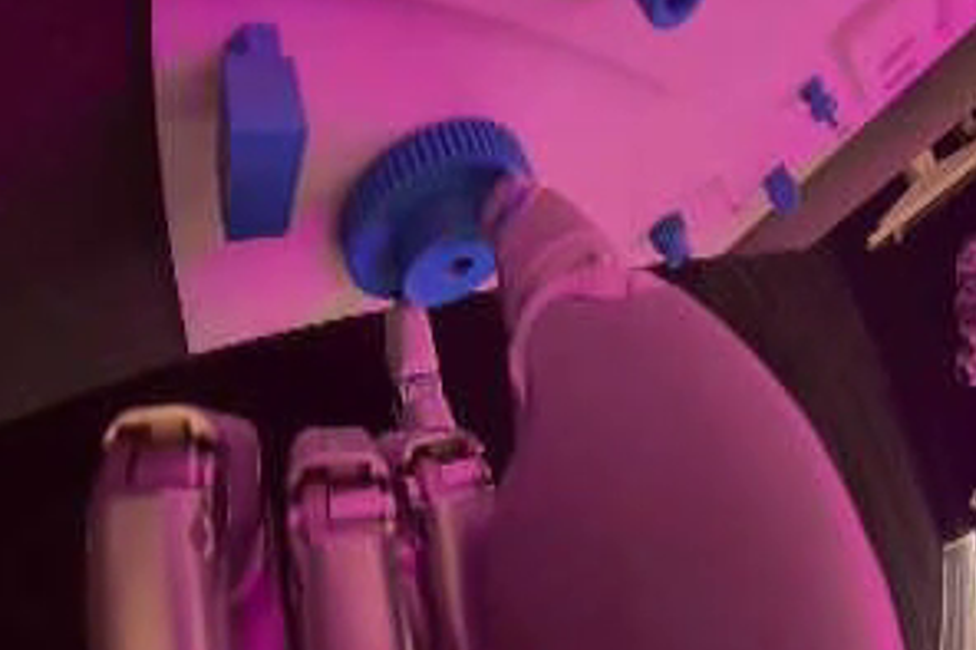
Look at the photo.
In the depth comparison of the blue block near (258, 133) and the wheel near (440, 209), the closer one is the blue block.
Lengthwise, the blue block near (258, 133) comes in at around 31mm.
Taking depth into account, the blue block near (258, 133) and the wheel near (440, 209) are 60mm apart.
